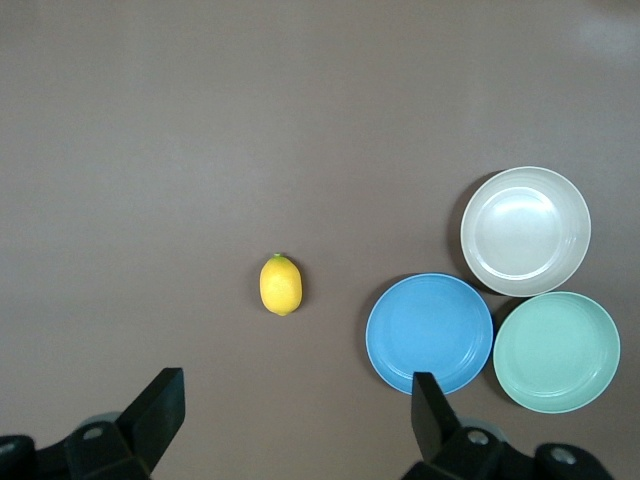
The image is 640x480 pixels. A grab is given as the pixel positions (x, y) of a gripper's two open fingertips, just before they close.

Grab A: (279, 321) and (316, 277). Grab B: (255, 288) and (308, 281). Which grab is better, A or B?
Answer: B

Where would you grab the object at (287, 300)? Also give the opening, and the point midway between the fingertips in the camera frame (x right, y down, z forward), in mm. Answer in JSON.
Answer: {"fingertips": [[255, 285], [308, 284]], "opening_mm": 80, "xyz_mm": [-62, 61, 587]}

